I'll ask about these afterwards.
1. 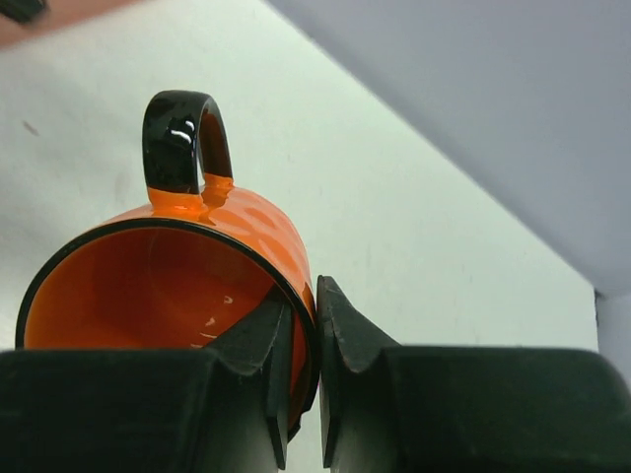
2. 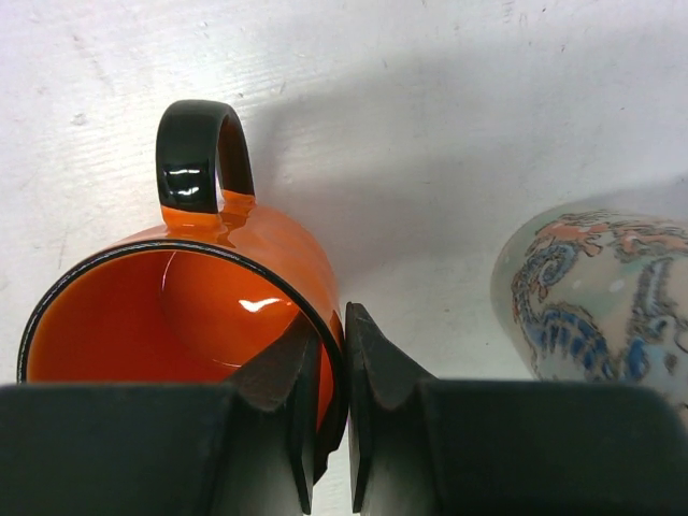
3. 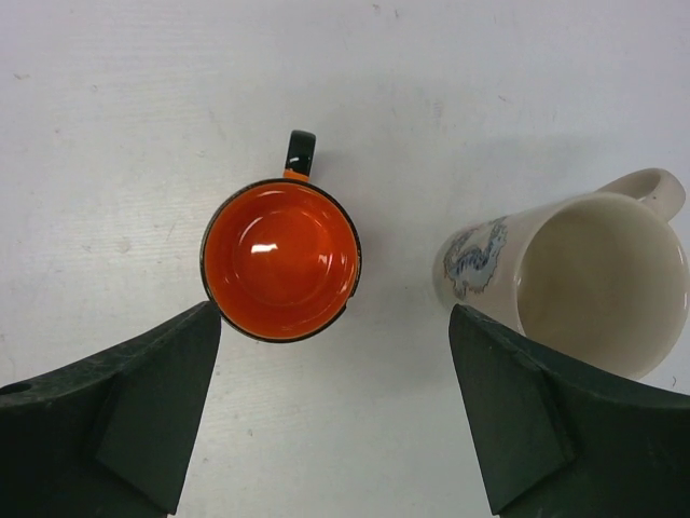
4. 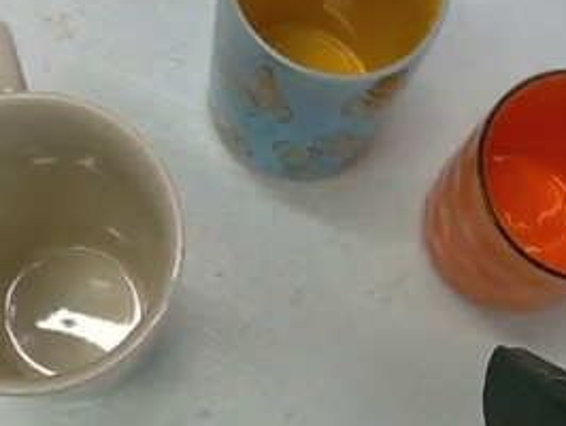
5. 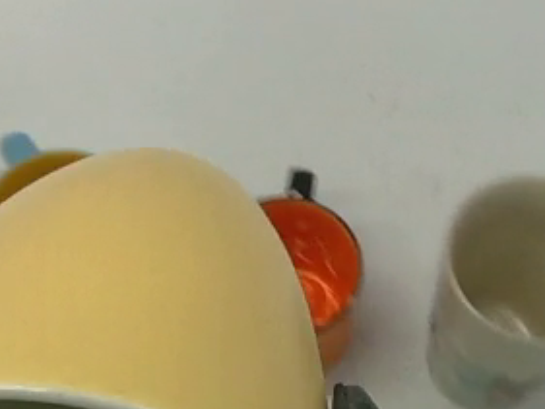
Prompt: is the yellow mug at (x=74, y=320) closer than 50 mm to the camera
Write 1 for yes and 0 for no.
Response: 0

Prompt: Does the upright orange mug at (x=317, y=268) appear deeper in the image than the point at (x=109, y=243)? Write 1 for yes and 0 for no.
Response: 1

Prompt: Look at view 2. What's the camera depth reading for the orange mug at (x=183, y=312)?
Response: roughly 183 mm

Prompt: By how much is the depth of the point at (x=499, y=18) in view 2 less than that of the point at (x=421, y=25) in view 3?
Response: 158 mm

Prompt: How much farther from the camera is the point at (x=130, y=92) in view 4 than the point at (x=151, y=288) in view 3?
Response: 105 mm

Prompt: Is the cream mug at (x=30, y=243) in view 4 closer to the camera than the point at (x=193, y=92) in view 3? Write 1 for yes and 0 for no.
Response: 0

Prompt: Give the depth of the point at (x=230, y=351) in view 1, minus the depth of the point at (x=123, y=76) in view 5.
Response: -526 mm

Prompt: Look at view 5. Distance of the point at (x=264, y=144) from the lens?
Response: roughly 564 mm

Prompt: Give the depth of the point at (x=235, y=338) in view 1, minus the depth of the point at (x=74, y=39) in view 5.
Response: -538 mm

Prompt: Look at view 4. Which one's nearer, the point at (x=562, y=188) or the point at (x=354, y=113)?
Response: the point at (x=354, y=113)

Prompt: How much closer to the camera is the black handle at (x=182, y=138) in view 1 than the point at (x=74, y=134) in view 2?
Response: 69 mm

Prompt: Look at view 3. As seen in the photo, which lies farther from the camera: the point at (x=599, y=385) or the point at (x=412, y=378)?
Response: the point at (x=412, y=378)

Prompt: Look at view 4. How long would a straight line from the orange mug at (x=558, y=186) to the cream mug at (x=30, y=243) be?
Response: roughly 248 mm

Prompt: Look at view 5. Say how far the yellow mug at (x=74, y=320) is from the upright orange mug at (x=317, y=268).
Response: roughly 365 mm

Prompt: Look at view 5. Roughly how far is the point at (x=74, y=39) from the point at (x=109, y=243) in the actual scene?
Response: roughly 541 mm

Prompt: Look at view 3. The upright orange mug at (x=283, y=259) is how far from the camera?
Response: roughly 307 mm

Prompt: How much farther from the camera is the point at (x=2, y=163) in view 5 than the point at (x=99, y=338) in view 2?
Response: 429 mm

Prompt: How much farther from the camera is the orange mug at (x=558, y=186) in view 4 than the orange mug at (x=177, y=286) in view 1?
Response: 227 mm

